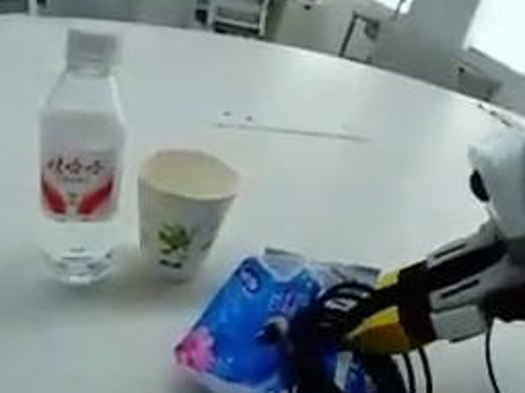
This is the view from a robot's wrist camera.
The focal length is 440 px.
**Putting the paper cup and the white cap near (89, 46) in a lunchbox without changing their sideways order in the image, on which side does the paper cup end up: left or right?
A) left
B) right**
B) right

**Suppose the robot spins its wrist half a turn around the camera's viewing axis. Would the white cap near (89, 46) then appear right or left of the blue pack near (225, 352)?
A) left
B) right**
B) right

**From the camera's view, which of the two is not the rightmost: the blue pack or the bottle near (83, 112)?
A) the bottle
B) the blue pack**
A) the bottle

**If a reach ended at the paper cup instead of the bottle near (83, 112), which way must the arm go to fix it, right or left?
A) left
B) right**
A) left

